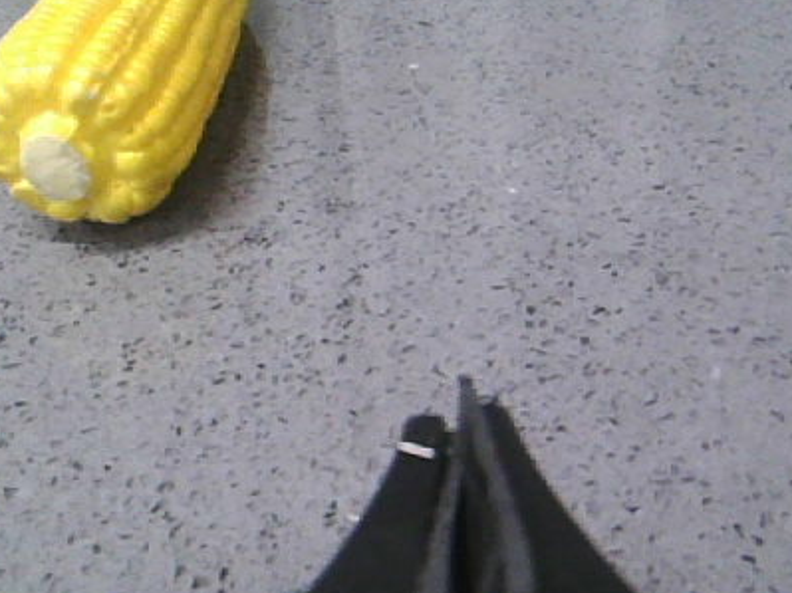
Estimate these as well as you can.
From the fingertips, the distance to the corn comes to 5.6 inches.
